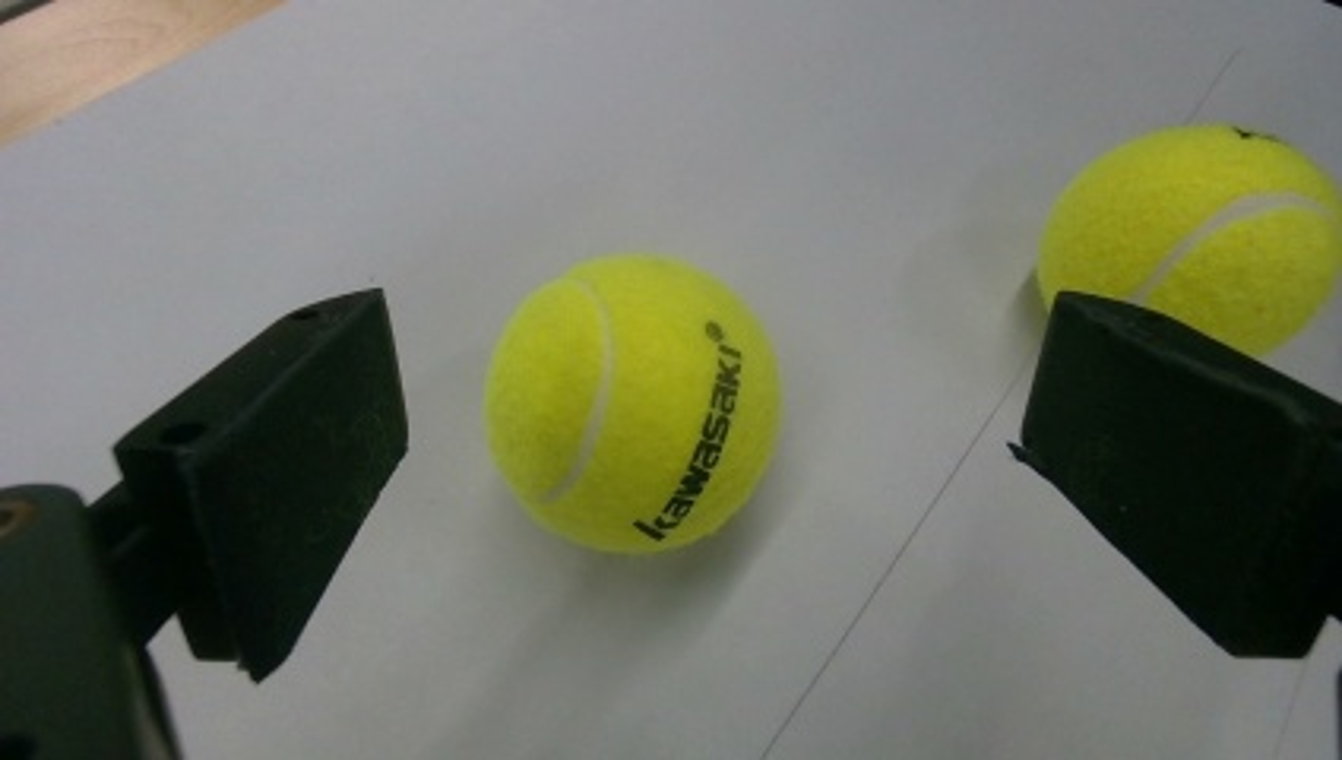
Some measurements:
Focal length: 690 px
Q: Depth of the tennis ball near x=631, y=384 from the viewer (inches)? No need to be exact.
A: Somewhere near 5 inches.
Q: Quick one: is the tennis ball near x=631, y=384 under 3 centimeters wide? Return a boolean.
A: False
